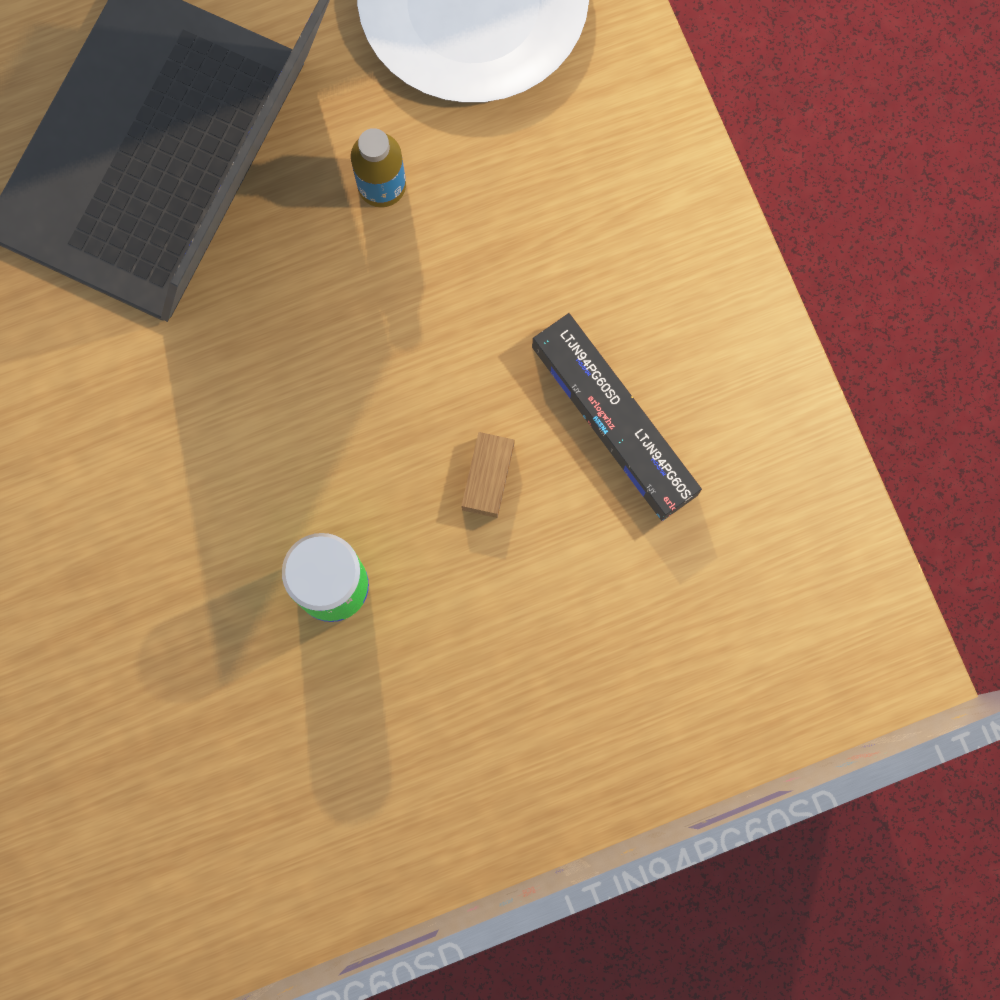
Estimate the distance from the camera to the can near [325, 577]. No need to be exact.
155 cm
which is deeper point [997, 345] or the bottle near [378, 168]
point [997, 345]
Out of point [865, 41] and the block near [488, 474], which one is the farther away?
point [865, 41]
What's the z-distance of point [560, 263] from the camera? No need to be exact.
172 cm
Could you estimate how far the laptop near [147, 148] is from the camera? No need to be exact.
173 cm
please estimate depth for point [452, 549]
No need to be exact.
167 cm
